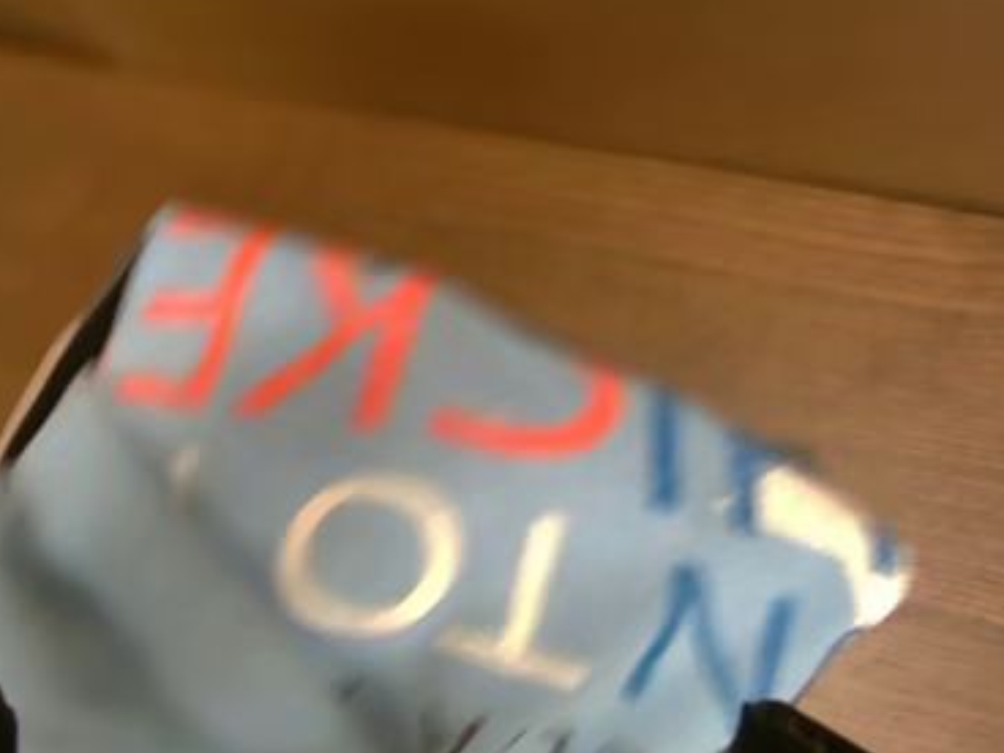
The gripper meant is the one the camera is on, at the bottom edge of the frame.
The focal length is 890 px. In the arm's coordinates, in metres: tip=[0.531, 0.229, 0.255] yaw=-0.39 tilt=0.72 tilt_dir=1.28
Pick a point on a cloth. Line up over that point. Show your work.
Cloth: pixel (377, 582)
Spot straight below the gripper: (412, 693)
Error right in the image ≈ -0.008 m
Error up in the image ≈ 0.025 m
Image right, in the arm's axes = (cos(yaw), sin(yaw)) = (cos(-0.39), sin(-0.39)) = (0.925, -0.380)
Image up, in the arm's axes = (-sin(yaw), cos(yaw)) = (0.380, 0.925)
Move = error right × image right + error up × image up = -0.008 × (0.925, -0.380) + 0.025 × (0.380, 0.925) = (0.002, 0.026) m
Target = tip + move = (0.531, 0.229) + (0.002, 0.026) = (0.533, 0.255) m
Length of the move = √(0.002² + 0.026²) = 0.026 m
Already lined up (within 0.02 m)? 0.026 ≥ 0.02, so no
